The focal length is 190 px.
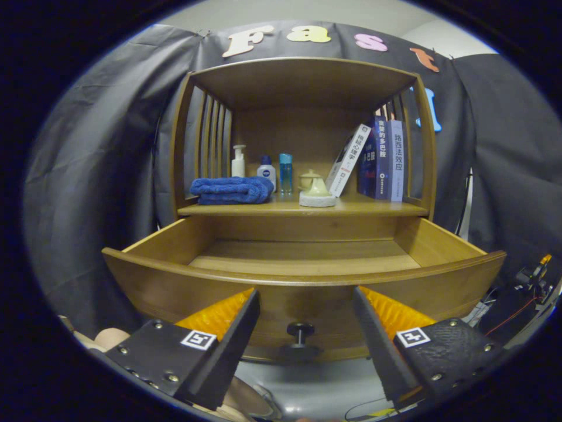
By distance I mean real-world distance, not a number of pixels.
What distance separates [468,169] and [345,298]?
1091 millimetres

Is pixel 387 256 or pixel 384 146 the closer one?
pixel 387 256

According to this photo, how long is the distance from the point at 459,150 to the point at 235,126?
1.056 metres

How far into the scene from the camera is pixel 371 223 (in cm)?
44.1

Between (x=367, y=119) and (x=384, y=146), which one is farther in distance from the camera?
(x=367, y=119)

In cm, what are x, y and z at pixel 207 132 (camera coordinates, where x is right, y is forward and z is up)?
(-21.5, 47.3, 25.2)

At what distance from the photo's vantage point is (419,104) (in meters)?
0.286

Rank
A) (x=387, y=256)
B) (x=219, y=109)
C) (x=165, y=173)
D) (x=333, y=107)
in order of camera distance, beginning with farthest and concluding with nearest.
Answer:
1. (x=165, y=173)
2. (x=333, y=107)
3. (x=219, y=109)
4. (x=387, y=256)

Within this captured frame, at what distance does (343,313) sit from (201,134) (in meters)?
0.529

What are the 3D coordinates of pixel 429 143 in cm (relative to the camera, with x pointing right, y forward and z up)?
(30.4, 29.0, 17.2)

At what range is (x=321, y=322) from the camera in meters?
0.140

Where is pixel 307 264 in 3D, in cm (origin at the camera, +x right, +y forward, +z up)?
(5.1, 37.0, -12.4)

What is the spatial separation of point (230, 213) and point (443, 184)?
2.977 ft

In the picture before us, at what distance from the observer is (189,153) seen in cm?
72.0

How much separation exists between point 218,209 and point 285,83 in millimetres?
432

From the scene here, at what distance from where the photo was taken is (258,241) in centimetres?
49.5

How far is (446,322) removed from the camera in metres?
0.052

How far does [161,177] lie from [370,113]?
2.986 ft

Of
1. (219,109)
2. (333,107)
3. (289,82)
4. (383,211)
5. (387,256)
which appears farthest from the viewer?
(333,107)

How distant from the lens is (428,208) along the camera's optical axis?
12.48 inches

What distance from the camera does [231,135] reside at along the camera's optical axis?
0.668 meters

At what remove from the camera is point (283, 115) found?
2.086 feet

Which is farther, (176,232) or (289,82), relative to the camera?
(289,82)
